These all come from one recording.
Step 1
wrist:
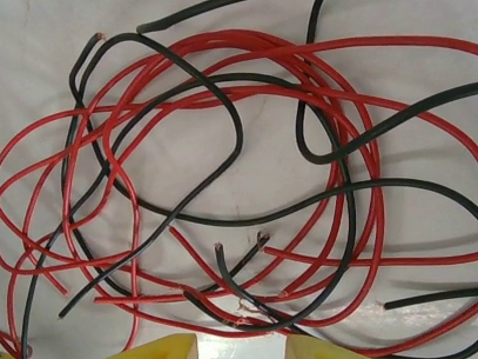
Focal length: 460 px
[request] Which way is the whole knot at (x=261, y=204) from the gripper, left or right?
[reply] Right
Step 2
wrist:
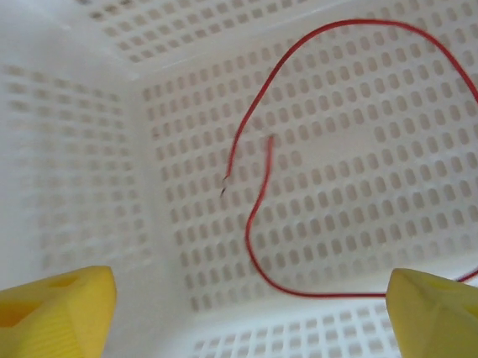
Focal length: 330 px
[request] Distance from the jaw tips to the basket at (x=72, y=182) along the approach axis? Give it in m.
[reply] About 0.092 m
